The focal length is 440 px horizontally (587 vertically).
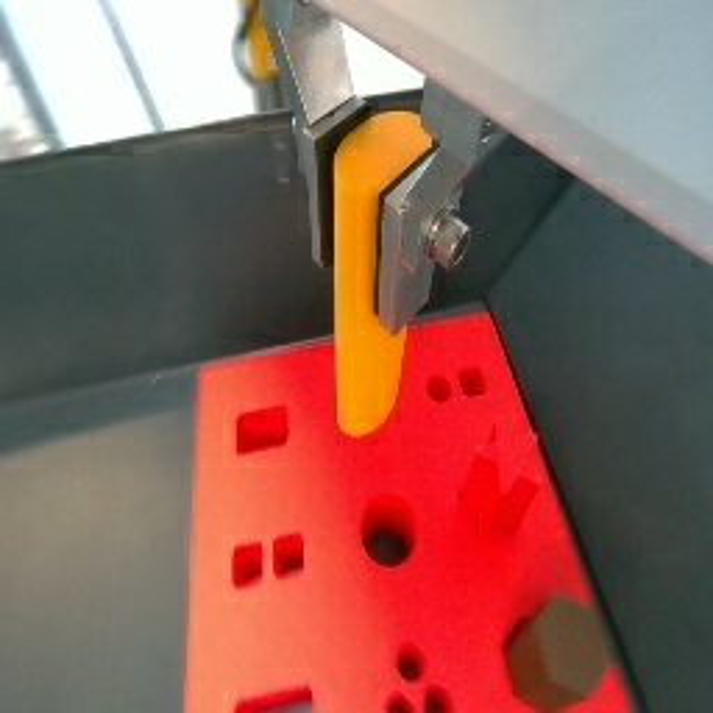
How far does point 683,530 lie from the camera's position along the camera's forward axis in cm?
26.3

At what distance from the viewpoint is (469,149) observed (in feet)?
0.338

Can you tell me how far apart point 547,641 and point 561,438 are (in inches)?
6.45

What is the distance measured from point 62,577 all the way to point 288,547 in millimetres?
173

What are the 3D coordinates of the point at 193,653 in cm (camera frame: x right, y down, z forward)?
(-8.6, 12.4, 24.0)

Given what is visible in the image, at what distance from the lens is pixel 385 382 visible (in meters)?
0.187

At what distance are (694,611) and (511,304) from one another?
8.27 inches

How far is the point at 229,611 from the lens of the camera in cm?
25.0

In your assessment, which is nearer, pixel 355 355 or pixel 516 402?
pixel 355 355

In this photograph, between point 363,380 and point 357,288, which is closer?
point 357,288

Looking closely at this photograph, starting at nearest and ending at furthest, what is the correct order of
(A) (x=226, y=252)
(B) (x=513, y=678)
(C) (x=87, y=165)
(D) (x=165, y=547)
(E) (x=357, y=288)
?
(E) (x=357, y=288)
(B) (x=513, y=678)
(C) (x=87, y=165)
(D) (x=165, y=547)
(A) (x=226, y=252)

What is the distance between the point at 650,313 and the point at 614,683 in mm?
184

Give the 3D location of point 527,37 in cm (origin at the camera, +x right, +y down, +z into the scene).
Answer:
(2.6, -3.5, 6.3)

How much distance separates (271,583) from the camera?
0.256 meters

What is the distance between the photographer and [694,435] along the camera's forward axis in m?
0.268

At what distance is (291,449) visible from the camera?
0.296 metres

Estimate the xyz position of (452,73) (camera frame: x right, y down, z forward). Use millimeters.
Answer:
(17, -35, 72)

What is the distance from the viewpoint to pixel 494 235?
15.18 inches

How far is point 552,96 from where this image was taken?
6.3 cm

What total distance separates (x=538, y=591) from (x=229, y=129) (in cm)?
30.3

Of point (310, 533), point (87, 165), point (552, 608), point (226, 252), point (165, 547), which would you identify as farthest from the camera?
point (226, 252)

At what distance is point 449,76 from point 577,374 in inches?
12.10

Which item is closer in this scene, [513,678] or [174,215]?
[513,678]
